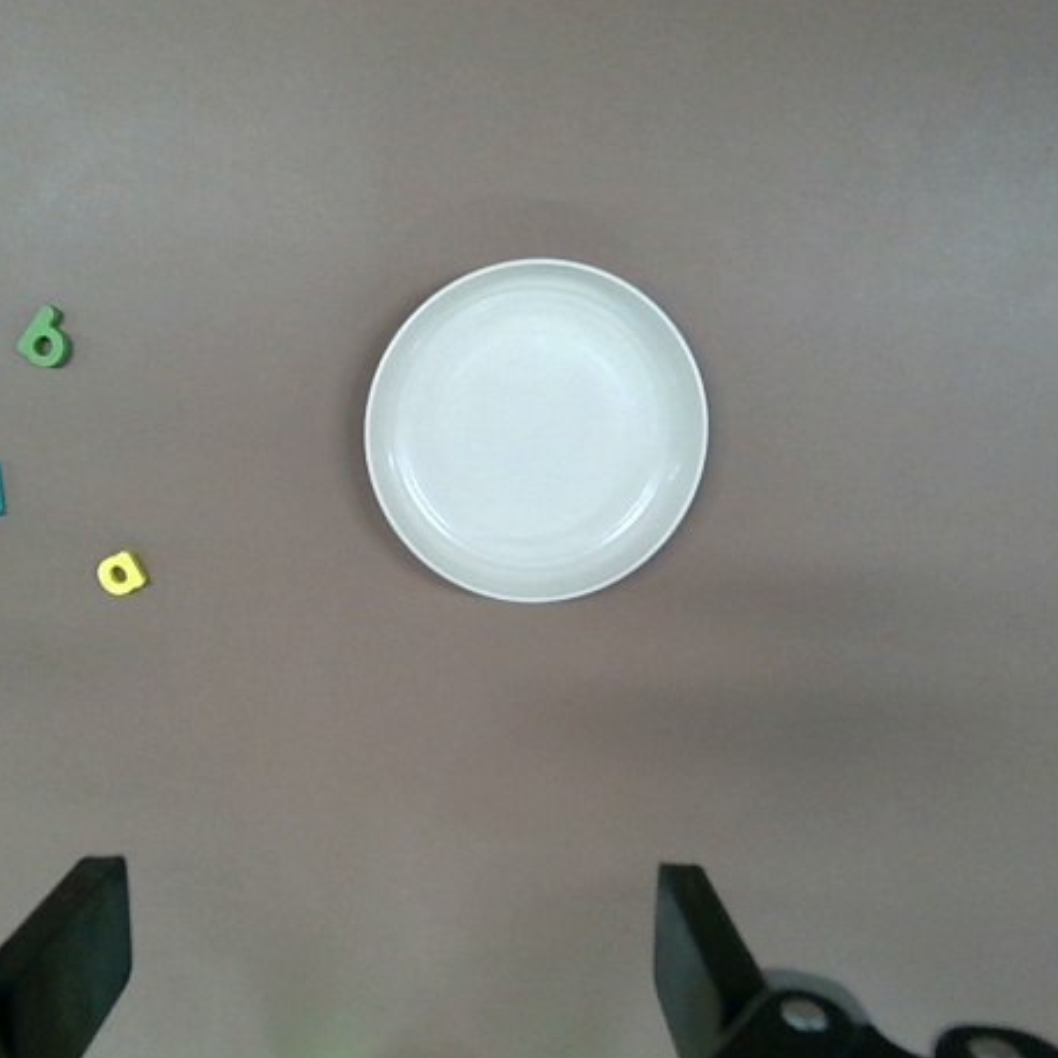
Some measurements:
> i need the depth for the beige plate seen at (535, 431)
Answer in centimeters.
Roughly 53.9 cm.
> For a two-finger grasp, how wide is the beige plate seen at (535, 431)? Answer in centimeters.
Roughly 20.0 cm.
